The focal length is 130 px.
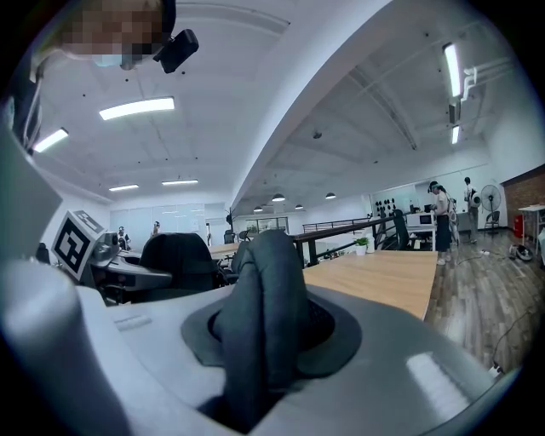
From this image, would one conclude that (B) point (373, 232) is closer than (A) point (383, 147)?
Yes

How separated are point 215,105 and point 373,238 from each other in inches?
138.99

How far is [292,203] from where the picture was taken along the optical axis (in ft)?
22.656

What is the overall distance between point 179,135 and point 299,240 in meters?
3.937

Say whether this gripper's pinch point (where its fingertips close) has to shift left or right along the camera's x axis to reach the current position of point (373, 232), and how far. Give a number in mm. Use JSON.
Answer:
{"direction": "right", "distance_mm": 1694}

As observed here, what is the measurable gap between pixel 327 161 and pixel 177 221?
6.785 meters

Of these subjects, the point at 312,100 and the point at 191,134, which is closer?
the point at 312,100

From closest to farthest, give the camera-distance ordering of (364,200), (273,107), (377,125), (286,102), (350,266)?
(350,266), (286,102), (273,107), (377,125), (364,200)

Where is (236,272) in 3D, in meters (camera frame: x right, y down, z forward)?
(-0.578, 0.879, 1.924)

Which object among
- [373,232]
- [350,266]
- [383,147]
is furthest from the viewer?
[383,147]

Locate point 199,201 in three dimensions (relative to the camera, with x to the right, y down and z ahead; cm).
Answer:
(-311.0, -68.2, 504.5)

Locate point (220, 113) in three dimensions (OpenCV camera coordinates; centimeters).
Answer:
(-116.8, -235.9, 233.5)

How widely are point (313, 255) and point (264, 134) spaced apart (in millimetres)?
1672

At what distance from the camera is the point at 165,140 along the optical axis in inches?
104.38

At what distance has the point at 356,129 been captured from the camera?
2.909 m

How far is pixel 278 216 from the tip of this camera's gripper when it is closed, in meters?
6.629

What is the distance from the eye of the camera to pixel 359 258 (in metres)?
0.983

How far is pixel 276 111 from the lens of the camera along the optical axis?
4.093 feet

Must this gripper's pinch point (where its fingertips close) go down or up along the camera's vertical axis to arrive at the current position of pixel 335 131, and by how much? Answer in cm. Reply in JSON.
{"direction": "up", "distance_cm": 253.9}

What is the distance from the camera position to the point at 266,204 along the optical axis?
22.012 ft

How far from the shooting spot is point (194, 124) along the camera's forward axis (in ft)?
8.055

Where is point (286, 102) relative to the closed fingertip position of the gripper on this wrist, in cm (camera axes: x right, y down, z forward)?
(14.8, -119.7, 91.7)

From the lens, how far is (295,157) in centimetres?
447.7

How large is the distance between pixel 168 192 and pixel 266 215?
482.2 centimetres

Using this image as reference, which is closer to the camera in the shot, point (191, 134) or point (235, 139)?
point (191, 134)

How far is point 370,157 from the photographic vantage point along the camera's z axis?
4.537 metres

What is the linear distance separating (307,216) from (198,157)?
5691mm
